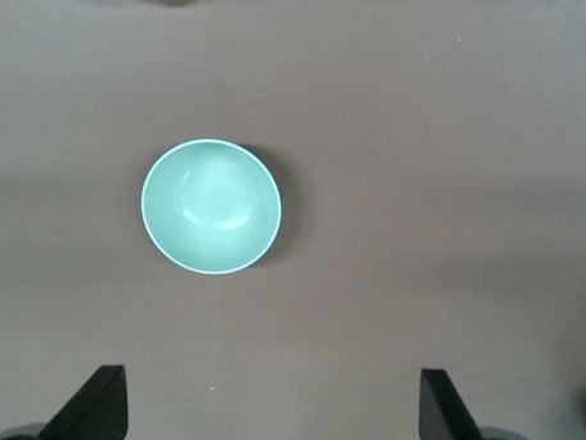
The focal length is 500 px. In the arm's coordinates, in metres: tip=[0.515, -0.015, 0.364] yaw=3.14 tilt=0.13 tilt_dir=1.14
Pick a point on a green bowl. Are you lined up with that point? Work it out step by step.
Green bowl: at (211, 203)
Going straight down, the gripper lands at: (315, 172)
Gap right in the image ≈ -0.112 m
Gap up in the image ≈ -0.032 m
Image right, in the arm's axes = (cos(yaw), sin(yaw)) = (cos(3.14), sin(3.14)) = (-1.000, 0.002)
Image up, in the arm's axes = (-sin(yaw), cos(yaw)) = (-0.002, -1.000)
Move = gap right × image right + gap up × image up = -0.112 × (-1.000, 0.002) + (-0.032) × (-0.002, -1.000) = (0.112, 0.032) m
Target = tip + move = (0.515, -0.015) + (0.112, 0.032) = (0.627, 0.017) m
Length of the move = √(0.112² + 0.032²) = 0.116 m
Lined up (within 0.02 m)? 0.116 ≥ 0.02, so no
